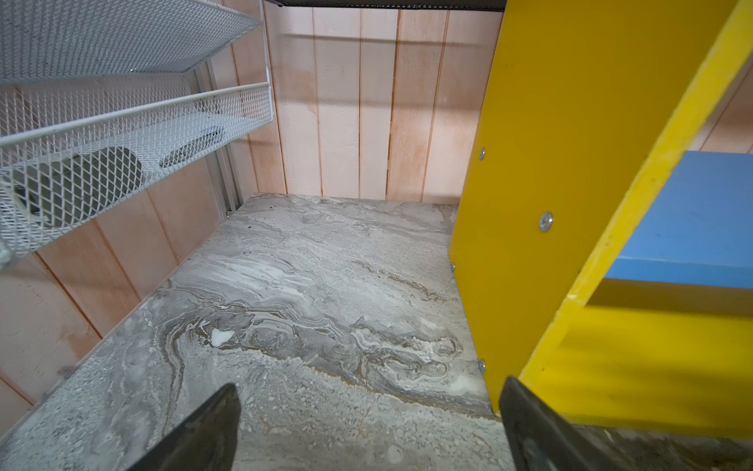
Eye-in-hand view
1. Tell me whether the hand should shift up or down, as the wrist camera sees it, to point at the blue board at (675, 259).
1. down
2. up
2
2. Which side of the fingers is the blue board on, and how far over?
1. 5.5 in left
2. 5.5 in right
2
3. gripper pushed 1 in where it points... still short of the blue board?
1. Yes
2. No
1
